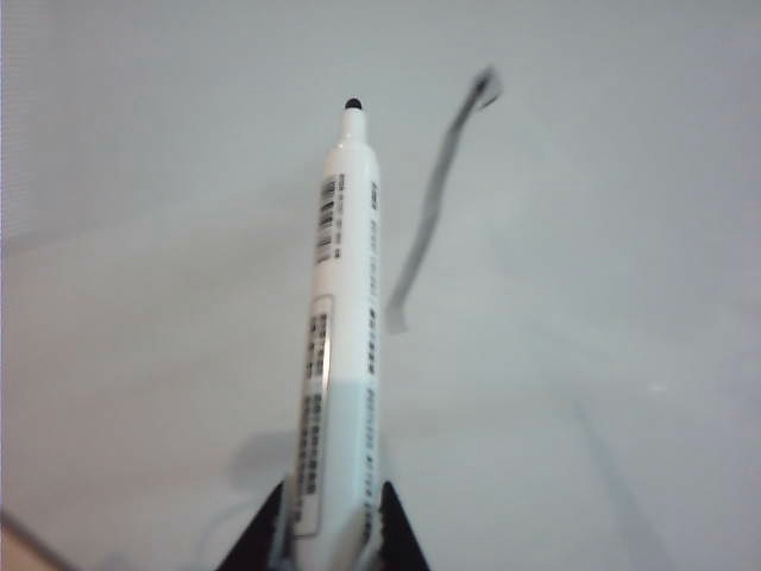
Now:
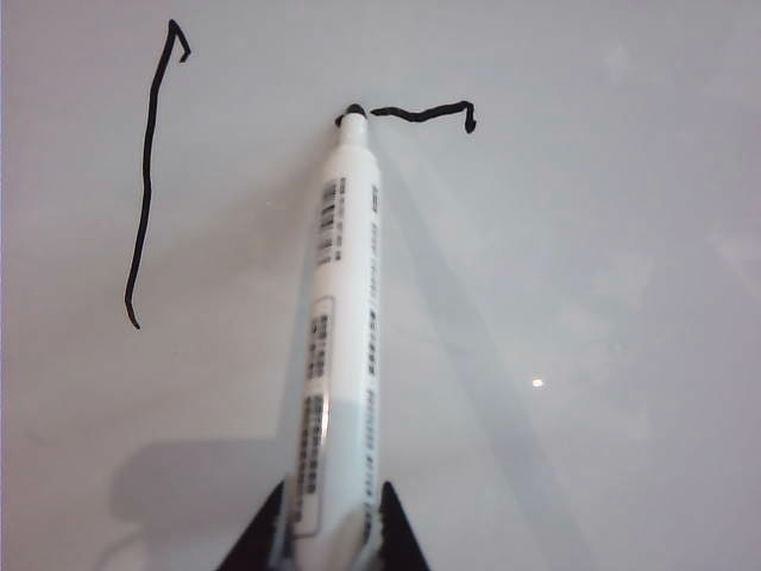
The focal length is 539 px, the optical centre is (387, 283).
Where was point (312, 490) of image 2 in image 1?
on the gripper
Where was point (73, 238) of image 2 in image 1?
hidden
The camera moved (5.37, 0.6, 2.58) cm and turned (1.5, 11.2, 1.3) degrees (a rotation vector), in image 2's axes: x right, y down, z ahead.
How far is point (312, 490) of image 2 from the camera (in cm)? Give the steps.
In image 1: it moves with the camera, so can't triangulate
Estimated depth ≈ 8.9 cm
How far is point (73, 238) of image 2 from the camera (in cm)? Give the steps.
In image 1: hidden, so can't triangulate
Estimated depth ≈ 20.0 cm
